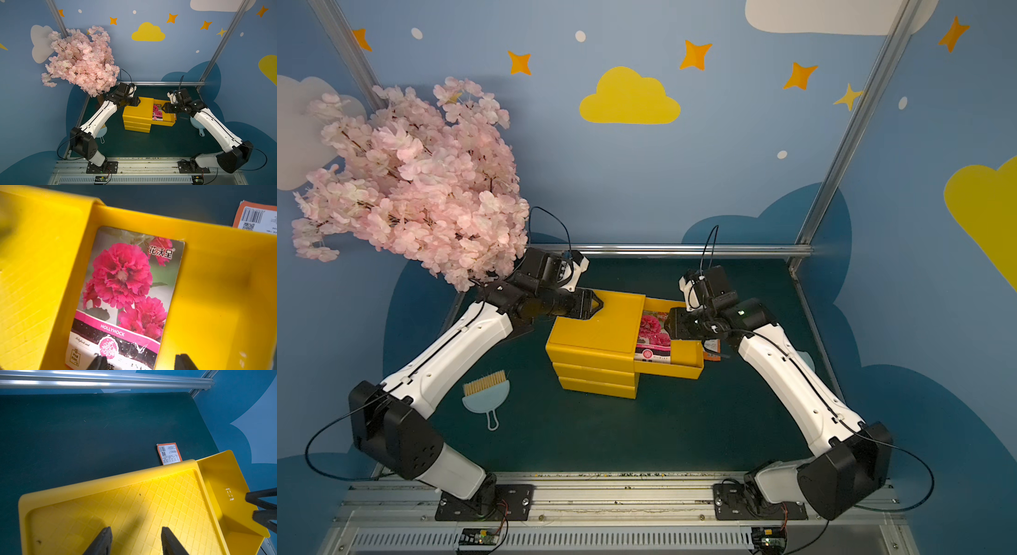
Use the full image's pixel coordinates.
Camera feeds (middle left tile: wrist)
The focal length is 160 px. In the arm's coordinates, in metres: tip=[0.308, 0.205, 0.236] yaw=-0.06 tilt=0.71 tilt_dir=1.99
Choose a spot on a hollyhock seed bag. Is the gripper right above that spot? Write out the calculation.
Hollyhock seed bag: pixel (124, 290)
Going straight down, the gripper lands at: (169, 341)
Offset right in the image ≈ -0.044 m
Offset up in the image ≈ 0.050 m
Image right, in the arm's axes = (cos(yaw), sin(yaw)) = (cos(-0.06), sin(-0.06)) = (0.998, -0.060)
Image up, in the arm's axes = (-sin(yaw), cos(yaw)) = (0.060, 0.998)
Move = offset right × image right + offset up × image up = -0.044 × (0.998, -0.060) + 0.050 × (0.060, 0.998) = (-0.041, 0.053) m
Target = tip + move = (0.308, 0.205) + (-0.041, 0.053) = (0.267, 0.258) m
Distance to move = √((-0.041)² + 0.053²) = 0.067 m
Lined up (within 0.02 m)? 0.067 ≥ 0.02, so no
